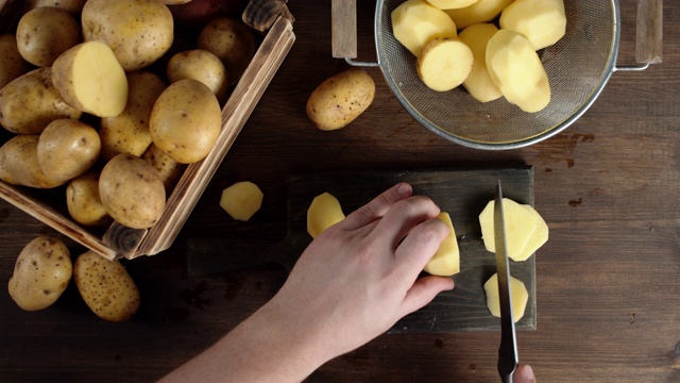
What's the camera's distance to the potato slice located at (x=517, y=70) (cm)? 67.3
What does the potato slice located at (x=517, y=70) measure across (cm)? 3.9
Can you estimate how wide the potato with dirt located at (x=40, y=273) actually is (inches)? 1.8
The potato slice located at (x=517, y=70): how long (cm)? 6.7
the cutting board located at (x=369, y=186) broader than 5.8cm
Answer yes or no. yes
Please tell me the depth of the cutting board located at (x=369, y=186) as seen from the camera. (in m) 0.771
